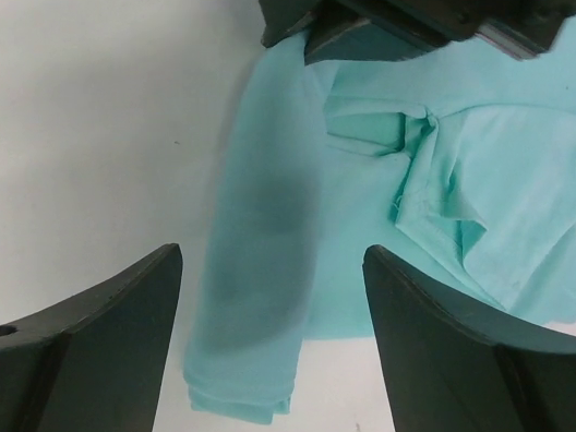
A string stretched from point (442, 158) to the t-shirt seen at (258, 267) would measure 11.4 cm.
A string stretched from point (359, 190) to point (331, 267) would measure 4.2 cm.
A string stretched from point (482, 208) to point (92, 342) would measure 22.8 cm.
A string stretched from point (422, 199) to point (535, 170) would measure 9.3 cm.
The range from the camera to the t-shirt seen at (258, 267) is 16.9 cm.
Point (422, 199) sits 22.7 cm from the camera.
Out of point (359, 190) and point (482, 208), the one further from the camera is point (482, 208).
